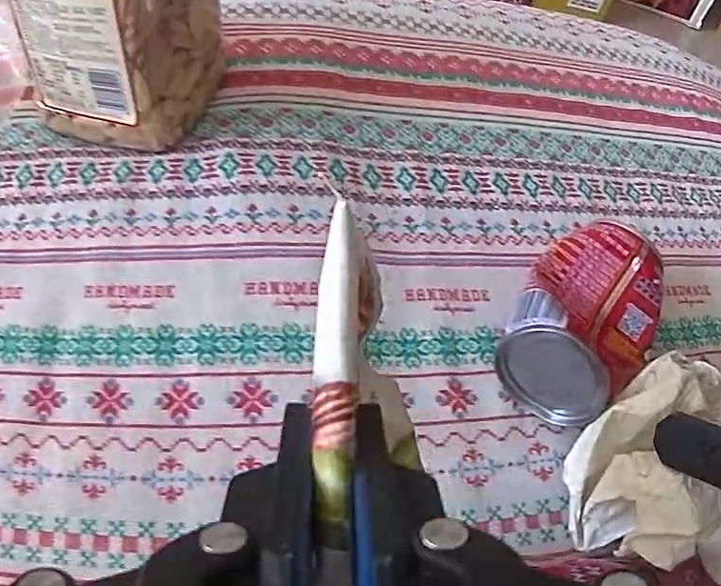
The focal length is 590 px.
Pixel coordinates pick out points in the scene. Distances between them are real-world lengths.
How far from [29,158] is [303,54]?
0.541 ft

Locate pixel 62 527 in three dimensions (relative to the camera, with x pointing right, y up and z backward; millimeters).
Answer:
(-108, -87, -183)

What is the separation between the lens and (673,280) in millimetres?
289

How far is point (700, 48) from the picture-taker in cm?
106.2

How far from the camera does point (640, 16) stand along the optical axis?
106.6 centimetres

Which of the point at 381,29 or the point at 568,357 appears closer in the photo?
the point at 568,357

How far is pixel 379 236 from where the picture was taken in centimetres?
27.2

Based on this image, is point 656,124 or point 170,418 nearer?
point 170,418

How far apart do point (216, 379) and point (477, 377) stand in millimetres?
108

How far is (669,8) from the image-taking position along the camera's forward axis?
108.2 centimetres

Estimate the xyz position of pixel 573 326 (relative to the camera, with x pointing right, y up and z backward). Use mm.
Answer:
(84, -13, -220)

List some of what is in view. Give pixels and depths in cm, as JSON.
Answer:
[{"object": "snack wrapper", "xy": [344, 324], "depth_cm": 12.3}]

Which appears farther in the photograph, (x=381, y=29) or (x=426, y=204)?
(x=381, y=29)

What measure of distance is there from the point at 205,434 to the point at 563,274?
0.528 feet

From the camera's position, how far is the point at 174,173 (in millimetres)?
269

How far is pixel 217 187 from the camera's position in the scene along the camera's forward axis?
0.266 metres

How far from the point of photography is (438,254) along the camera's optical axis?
0.273 meters

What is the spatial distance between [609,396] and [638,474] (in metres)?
0.033
